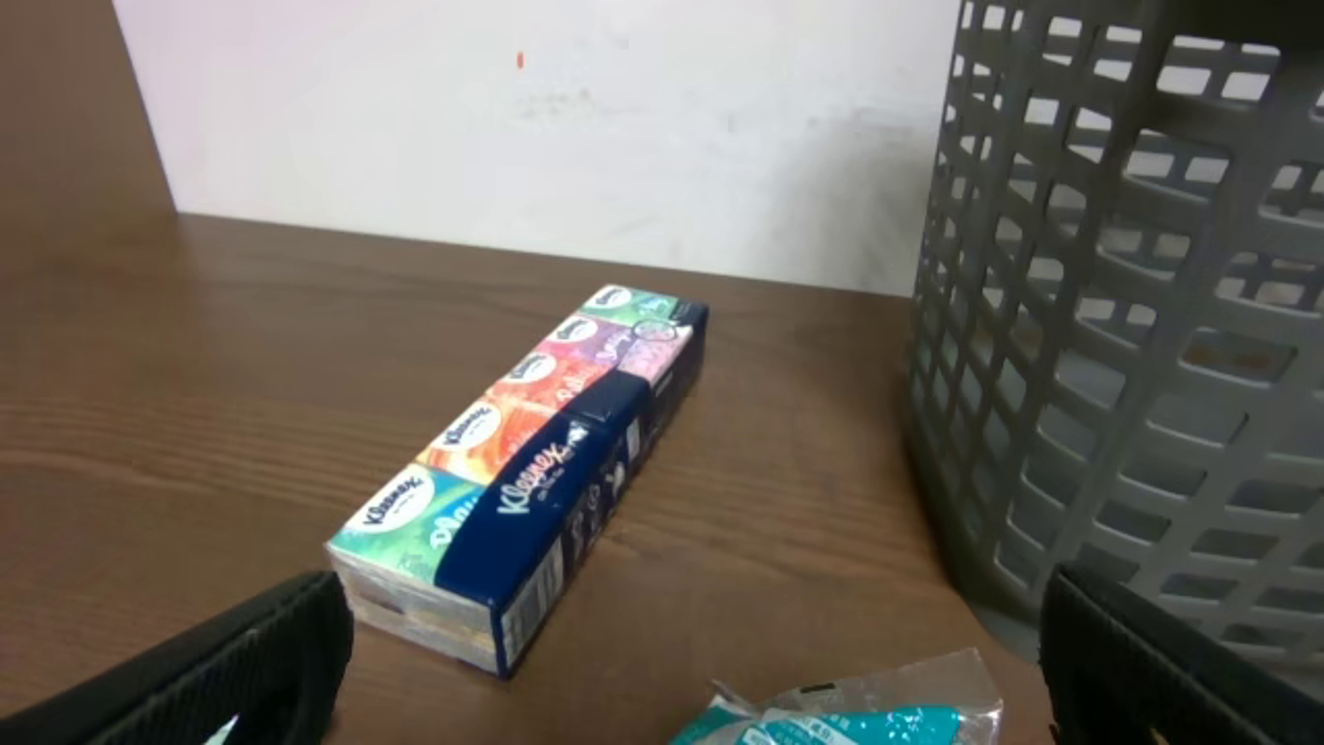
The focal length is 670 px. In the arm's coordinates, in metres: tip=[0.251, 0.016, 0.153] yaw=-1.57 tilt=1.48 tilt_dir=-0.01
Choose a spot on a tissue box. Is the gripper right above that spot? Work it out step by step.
Tissue box: pixel (462, 547)
Going straight down, the gripper lands: below the picture
Gap right in the picture ≈ -0.067 m
Gap up in the picture ≈ 0.118 m
Picture right, in the arm's axes = (cos(yaw), sin(yaw)) = (cos(-1.57), sin(-1.57)) = (0.001, -1.000)
Picture up, in the arm's axes = (-sin(yaw), cos(yaw)) = (1.000, 0.001)
Move = gap right × picture right + gap up × picture up = -0.067 × (0.001, -1.000) + 0.118 × (1.000, 0.001) = (0.118, 0.067) m
Target = tip + move = (0.251, 0.016) + (0.118, 0.067) = (0.369, 0.083) m
Distance to move = √(0.118² + 0.067²) = 0.136 m
Lined up (within 0.02 m)? 0.136 ≥ 0.02, so no
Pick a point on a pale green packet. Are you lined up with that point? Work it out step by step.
Pale green packet: pixel (917, 704)
Going straight down, the gripper lands: below the picture
Gap right in the picture ≈ 0.077 m
Gap up in the picture ≈ 0.046 m
Picture right, in the arm's axes = (cos(yaw), sin(yaw)) = (cos(-1.57), sin(-1.57)) = (0.001, -1.000)
Picture up, in the arm's axes = (-sin(yaw), cos(yaw)) = (1.000, 0.001)
Move = gap right × picture right + gap up × picture up = 0.077 × (0.001, -1.000) + 0.046 × (1.000, 0.001) = (0.046, -0.077) m
Target = tip + move = (0.251, 0.016) + (0.046, -0.077) = (0.297, -0.061) m
Distance to move = √(0.046² + (-0.077)²) = 0.090 m
Lined up (within 0.02 m)? 0.090 ≥ 0.02, so no
